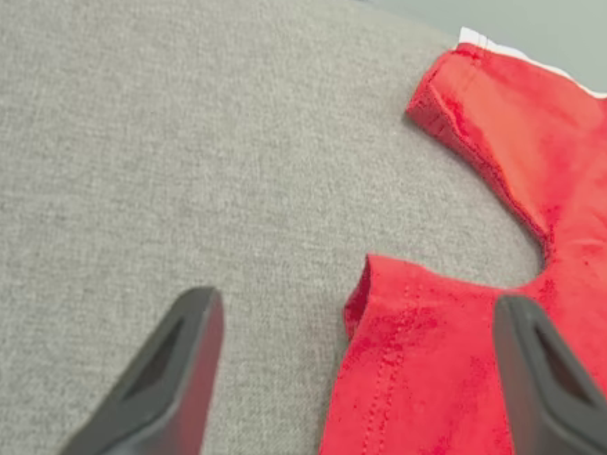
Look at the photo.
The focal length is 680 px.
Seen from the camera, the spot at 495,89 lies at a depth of 32.6 cm.
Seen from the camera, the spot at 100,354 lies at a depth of 16.7 cm.
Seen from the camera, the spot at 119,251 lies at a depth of 19.1 cm.
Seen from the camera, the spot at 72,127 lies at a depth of 22.0 cm.
